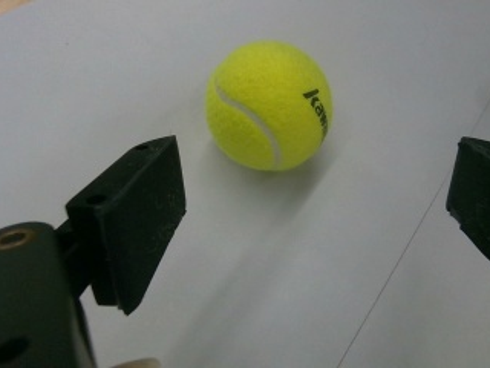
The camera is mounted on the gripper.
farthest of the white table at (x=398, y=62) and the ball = The white table.
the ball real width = 2.4 in.
